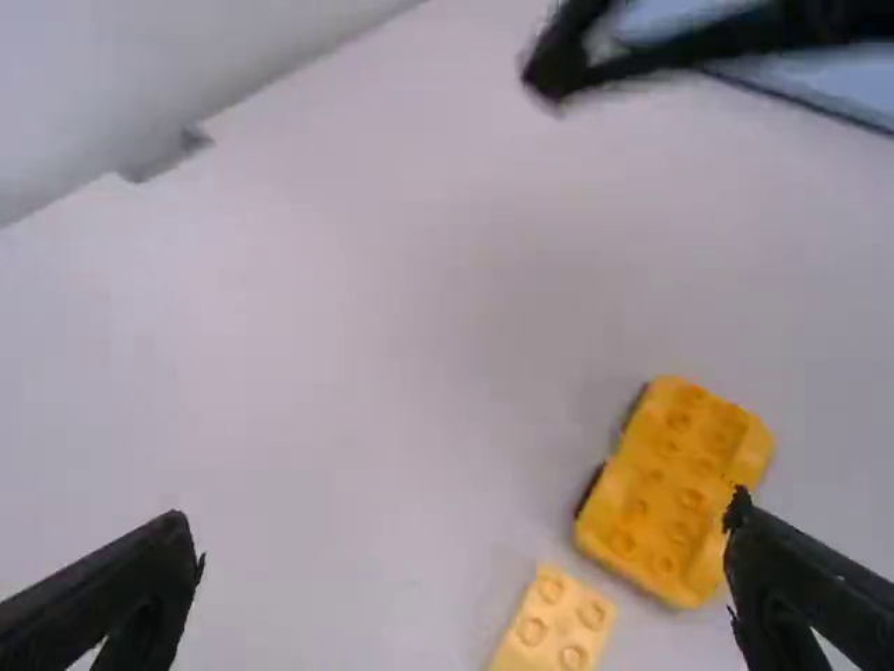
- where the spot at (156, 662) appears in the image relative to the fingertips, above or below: below
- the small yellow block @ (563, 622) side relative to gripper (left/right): right
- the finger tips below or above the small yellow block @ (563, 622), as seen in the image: above
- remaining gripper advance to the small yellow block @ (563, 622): 7 cm
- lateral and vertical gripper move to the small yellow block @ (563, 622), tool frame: 4 cm to the right / 11 cm down
